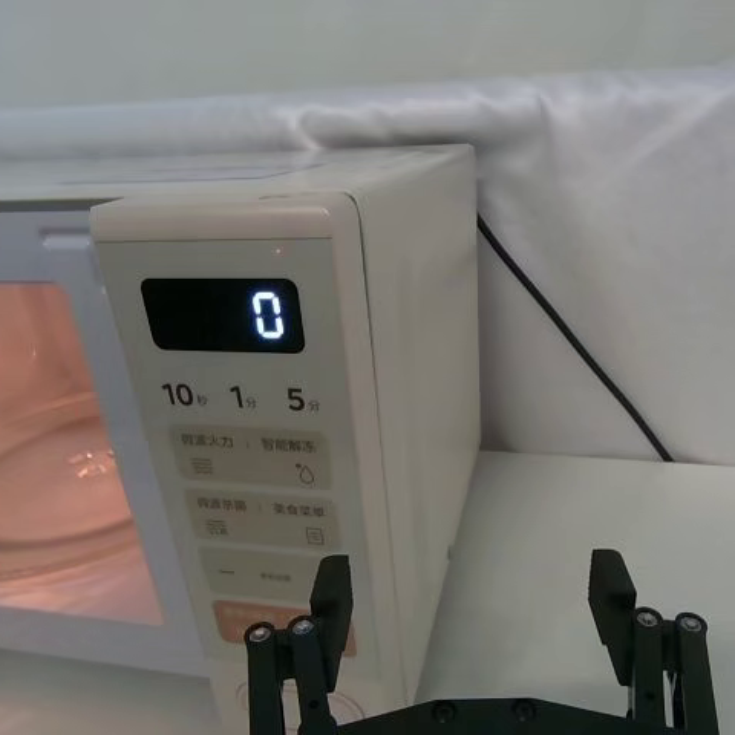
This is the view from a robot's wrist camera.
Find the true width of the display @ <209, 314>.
2.3 cm.
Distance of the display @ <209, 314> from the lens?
18.6 cm.
